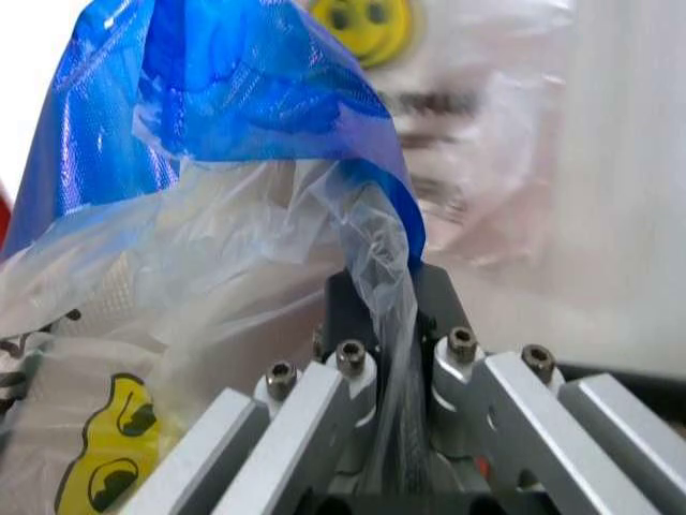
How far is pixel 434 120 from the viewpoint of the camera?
320mm

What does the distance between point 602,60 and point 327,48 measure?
0.305 m

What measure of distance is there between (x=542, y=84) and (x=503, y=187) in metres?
0.066

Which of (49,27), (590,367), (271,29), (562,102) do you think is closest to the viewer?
(271,29)

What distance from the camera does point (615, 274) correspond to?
360mm

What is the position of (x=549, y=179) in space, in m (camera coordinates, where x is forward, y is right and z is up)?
(0.281, 0.170, 0.049)

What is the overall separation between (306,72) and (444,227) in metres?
0.270

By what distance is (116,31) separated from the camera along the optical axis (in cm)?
10.5

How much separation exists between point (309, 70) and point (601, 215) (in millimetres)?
361

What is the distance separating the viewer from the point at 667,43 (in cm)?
27.6

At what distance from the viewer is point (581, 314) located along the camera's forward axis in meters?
0.391

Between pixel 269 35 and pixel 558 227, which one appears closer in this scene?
pixel 269 35

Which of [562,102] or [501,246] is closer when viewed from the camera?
[562,102]

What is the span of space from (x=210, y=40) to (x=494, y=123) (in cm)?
25.3

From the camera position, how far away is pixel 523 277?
395 mm

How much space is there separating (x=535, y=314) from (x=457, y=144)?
0.201m

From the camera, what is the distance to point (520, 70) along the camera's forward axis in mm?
265

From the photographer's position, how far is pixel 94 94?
4.46 inches

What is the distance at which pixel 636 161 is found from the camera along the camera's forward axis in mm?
314

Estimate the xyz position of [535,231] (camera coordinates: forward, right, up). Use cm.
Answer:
(29.8, 16.9, 1.9)

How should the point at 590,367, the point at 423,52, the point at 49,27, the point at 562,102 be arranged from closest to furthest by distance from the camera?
the point at 562,102
the point at 423,52
the point at 590,367
the point at 49,27

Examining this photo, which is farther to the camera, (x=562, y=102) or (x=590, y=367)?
(x=590, y=367)

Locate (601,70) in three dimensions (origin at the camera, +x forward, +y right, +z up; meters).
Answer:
(0.296, 0.225, 0.123)
